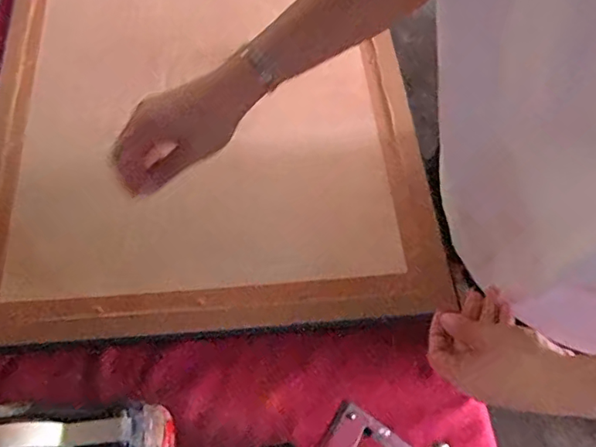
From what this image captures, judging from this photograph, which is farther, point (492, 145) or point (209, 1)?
point (209, 1)

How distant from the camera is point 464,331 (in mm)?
504

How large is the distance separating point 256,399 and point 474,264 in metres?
0.288

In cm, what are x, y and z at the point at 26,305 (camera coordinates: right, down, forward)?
(-30.3, 9.1, 57.2)

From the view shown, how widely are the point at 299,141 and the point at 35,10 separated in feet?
1.507

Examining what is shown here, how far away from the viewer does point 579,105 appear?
322mm

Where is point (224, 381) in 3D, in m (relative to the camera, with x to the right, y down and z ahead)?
(-0.081, 0.169, 0.570)

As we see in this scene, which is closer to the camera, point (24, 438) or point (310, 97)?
point (24, 438)

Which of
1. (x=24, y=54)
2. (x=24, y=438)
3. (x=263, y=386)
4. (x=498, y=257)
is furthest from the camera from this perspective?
(x=24, y=54)

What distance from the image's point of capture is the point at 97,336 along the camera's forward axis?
1.863 ft

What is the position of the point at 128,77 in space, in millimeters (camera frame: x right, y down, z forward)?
(-249, -213, 744)

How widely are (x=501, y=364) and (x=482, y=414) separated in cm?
14.6

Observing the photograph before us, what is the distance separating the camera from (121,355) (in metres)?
0.561

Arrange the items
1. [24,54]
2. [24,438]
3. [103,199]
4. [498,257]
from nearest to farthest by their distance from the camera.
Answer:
[24,438], [498,257], [103,199], [24,54]

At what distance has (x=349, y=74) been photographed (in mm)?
709

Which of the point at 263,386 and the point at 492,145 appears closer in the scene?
the point at 492,145

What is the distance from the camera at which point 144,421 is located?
1.569ft

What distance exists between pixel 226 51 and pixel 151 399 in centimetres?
50.4

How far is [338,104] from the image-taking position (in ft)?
2.327

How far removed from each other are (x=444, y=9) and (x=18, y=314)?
52.2 centimetres

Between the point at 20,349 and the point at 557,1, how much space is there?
0.579 metres

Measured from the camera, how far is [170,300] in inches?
23.05

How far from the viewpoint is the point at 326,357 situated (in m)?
0.593
